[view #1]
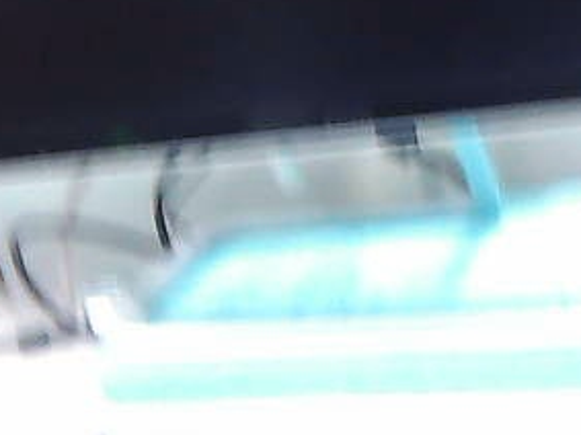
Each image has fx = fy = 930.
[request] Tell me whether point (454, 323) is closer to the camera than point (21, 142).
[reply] Yes
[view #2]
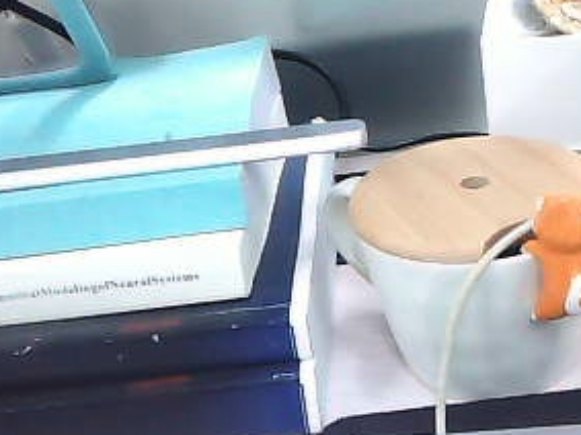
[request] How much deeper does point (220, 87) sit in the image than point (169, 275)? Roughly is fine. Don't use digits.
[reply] Eighty-three millimetres
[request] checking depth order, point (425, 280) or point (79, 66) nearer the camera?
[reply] Point (425, 280)
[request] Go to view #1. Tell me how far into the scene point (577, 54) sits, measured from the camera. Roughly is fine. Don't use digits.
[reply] Three hundred seventy-eight millimetres
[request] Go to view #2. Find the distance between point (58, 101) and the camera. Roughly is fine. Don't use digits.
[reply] Four hundred eighty-two millimetres
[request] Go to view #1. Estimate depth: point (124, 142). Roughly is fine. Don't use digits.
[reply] Four hundred sixty-eight millimetres
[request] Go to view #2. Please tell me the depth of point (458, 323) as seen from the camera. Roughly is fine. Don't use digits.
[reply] Three hundred forty-five millimetres
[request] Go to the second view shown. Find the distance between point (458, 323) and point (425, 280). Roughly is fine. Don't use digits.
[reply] Twenty-two millimetres
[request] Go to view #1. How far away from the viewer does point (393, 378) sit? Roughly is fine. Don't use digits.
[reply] Four hundred millimetres
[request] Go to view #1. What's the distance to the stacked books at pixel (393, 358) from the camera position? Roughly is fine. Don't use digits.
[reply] Three hundred ninety-nine millimetres
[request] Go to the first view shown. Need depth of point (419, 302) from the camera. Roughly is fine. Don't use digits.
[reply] Four hundred twenty-nine millimetres
